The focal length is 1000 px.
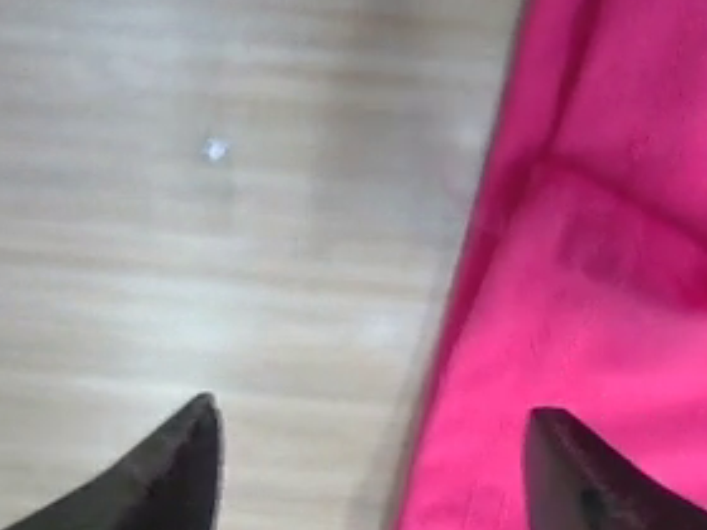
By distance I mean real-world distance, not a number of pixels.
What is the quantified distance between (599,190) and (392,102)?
1.41 inches

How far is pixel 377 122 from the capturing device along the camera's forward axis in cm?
15.8

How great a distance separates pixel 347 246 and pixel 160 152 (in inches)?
1.39

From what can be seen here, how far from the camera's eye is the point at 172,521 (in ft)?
0.361

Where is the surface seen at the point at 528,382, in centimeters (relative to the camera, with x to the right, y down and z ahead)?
(3.3, 2.2, 18.4)

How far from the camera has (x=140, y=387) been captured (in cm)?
20.3

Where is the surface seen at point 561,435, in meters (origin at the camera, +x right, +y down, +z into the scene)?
(0.027, 0.022, 0.127)

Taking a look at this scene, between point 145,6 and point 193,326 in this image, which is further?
point 193,326

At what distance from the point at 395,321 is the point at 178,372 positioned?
0.046 metres

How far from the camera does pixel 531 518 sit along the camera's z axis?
0.135m

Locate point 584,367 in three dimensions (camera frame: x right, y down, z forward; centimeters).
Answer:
(4.3, 1.9, 18.1)

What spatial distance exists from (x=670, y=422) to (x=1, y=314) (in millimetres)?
131

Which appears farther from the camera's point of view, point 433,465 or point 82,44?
point 433,465

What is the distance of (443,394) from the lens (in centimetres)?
19.0

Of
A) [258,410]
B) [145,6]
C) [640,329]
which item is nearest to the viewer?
[145,6]

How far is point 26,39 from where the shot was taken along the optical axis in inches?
6.15

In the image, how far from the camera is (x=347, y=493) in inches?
8.54

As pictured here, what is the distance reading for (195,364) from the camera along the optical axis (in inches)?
7.74

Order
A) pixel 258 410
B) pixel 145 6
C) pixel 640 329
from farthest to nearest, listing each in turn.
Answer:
pixel 258 410 > pixel 640 329 > pixel 145 6

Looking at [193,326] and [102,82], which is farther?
[193,326]

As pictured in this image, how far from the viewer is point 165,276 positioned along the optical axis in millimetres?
183

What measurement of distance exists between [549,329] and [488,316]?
0.44 inches

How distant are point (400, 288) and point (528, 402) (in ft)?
0.113
